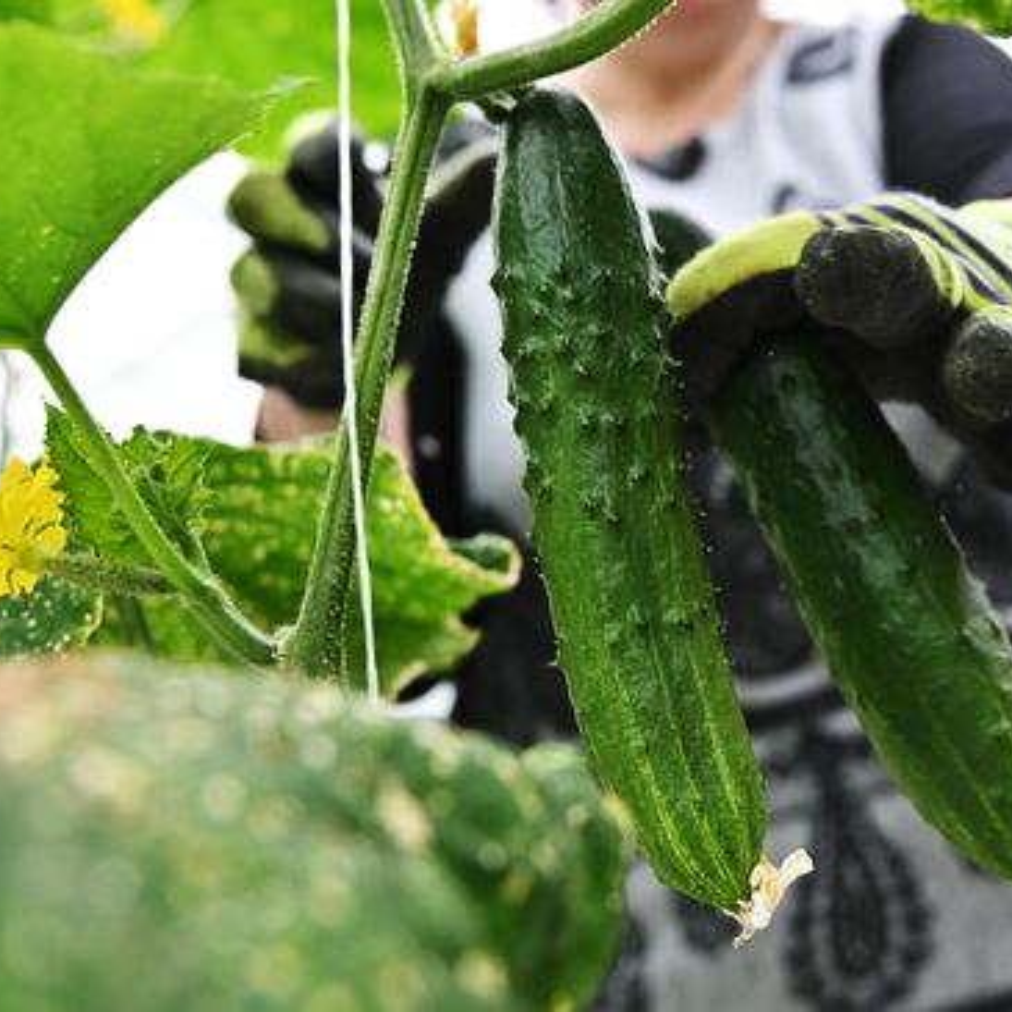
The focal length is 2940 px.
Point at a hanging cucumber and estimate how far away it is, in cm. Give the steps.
Pixel: (619, 514)
Opposite edges: (528, 98), (711, 905)
Span in the image = sqrt((711 - 528)^2 + (905 - 98)^2) = 827 px
Real span ≈ 18.6 cm
Depth = focal length * real span / span in the image = 2940 * 18.6 / 827 = 66.1 cm
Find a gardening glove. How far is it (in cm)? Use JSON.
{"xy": [941, 334], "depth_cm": 66.0}
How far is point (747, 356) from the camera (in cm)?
69.8
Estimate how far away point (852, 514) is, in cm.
67.8
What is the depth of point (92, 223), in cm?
57.9
